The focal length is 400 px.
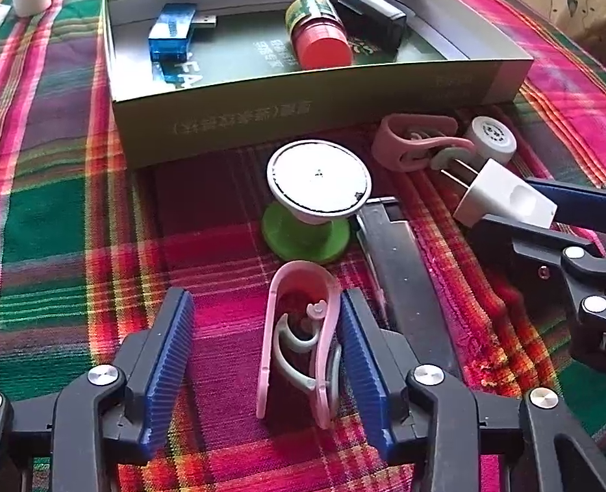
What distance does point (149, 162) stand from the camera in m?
0.153

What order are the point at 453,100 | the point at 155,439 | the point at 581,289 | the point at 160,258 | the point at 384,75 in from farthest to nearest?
1. the point at 453,100
2. the point at 384,75
3. the point at 160,258
4. the point at 581,289
5. the point at 155,439

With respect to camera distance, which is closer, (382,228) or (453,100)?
(382,228)

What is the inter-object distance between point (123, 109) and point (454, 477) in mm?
144

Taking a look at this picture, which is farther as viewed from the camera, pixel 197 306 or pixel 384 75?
pixel 384 75

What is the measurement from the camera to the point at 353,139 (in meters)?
0.183

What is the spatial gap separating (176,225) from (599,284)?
0.149m

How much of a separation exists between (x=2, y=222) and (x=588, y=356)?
0.698 feet

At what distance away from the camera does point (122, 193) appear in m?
0.149

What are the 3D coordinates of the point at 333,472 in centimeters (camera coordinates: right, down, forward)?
(1.1, 6.9, 10.7)

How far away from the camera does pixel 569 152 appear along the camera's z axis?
21.3cm

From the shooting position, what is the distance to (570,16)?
454 mm

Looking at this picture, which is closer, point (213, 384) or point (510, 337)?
point (213, 384)

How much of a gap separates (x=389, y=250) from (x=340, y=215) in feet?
0.102

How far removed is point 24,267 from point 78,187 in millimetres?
42

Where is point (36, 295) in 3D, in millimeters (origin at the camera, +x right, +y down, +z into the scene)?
(-94, 21, 120)

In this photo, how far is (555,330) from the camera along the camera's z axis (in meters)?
0.143

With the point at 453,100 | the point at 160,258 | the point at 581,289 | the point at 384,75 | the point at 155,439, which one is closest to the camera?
the point at 155,439

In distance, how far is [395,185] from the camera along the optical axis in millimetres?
172

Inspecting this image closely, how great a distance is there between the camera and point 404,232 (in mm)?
146

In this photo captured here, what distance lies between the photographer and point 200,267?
13.8cm

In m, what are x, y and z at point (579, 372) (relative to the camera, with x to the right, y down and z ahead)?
(0.116, 0.056, 0.133)

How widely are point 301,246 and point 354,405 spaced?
5.8 cm
